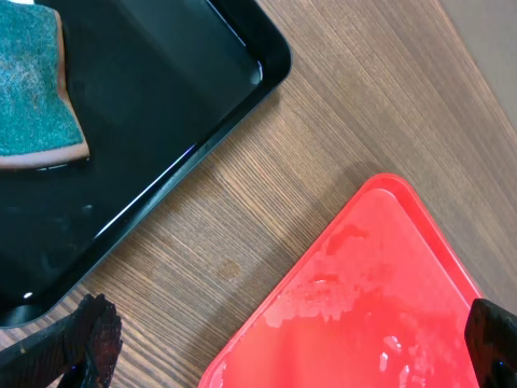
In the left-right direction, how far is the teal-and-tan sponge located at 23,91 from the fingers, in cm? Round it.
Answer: Left by 16 cm.
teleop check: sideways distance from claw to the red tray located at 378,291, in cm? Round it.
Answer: Right by 9 cm.
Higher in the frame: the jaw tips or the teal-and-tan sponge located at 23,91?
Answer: The teal-and-tan sponge located at 23,91.
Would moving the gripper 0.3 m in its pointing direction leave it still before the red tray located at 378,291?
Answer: No.
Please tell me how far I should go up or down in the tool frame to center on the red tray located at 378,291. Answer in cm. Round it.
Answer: Down by 18 cm.
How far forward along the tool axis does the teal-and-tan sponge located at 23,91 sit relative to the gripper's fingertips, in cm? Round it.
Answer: 14 cm.
